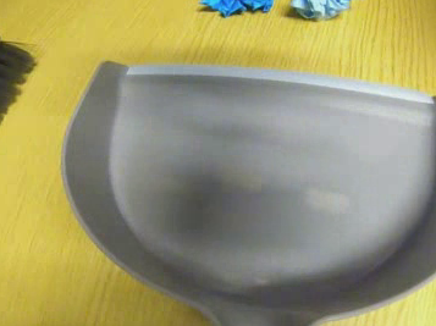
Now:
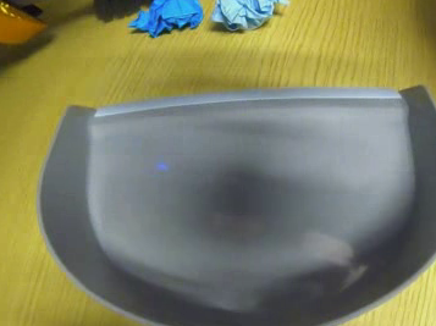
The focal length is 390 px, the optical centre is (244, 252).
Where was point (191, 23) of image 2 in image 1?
[265, 7]
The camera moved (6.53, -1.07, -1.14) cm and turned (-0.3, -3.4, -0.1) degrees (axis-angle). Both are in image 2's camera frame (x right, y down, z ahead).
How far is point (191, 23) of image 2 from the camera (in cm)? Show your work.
In image 1: (265, 7)
Lens distortion: too large to triangulate
Depth ≈ 23.6 cm
